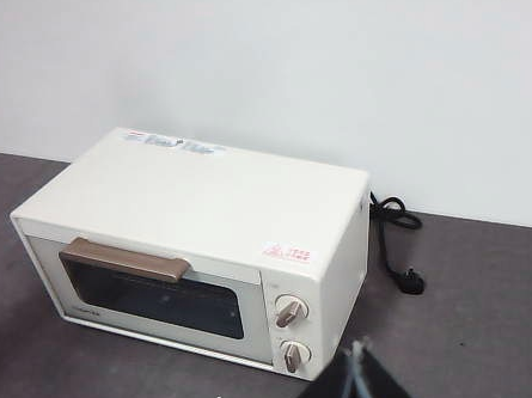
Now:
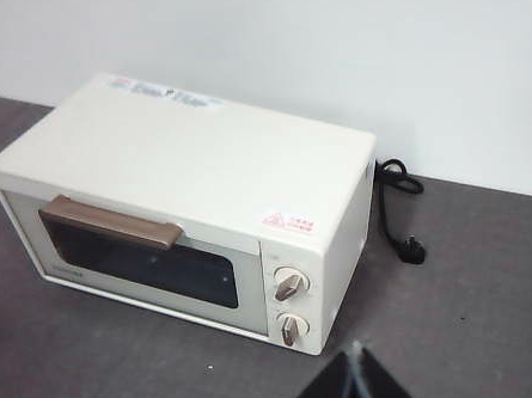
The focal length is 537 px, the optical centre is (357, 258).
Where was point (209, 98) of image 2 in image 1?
[215, 146]
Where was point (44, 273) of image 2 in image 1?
[64, 313]
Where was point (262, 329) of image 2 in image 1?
[267, 358]
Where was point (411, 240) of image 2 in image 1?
[410, 272]
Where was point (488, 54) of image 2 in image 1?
[473, 96]
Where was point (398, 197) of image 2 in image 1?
[398, 233]
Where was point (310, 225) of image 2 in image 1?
[306, 254]
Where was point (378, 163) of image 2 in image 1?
[377, 200]
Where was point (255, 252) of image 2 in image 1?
[256, 282]
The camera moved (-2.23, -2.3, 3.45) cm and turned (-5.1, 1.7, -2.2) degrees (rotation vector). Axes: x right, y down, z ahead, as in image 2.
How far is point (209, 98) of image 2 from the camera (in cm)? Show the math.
Match in image 1: (215, 146)
Lens distortion: small
With the camera's turn undone = (215, 146) rotated by (5.1, -1.7, 2.2) degrees = (200, 88)
Disparity in y = 88 - 98 = -10 px
Pixels from centre = 88 - 258 = -170 px
Depth = (focal length × move down - pixels from centre × move ahead) / disparity = (537 × (-2.3) - (-170) × 3.45) / (-10) = (-1235.1 - (-586.5)) / (-10) = -648.6 / (-10) = 64.9 cm
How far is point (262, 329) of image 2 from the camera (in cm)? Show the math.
Match in image 1: (267, 358)
Lens distortion: small
With the camera's turn undone = (267, 358) rotated by (5.1, -1.7, 2.2) degrees = (249, 306)
Disparity in y = 306 - 329 = -23 px
Pixels from centre = 306 - 258 = 48 px
Depth = (focal length × move down - pixels from centre × move ahead) / disparity = (537 × (-2.3) - 48 × 3.45) / (-23) = (-1235.1 - 165.6) / (-23) = -1400.7 / (-23) = 60.9 cm
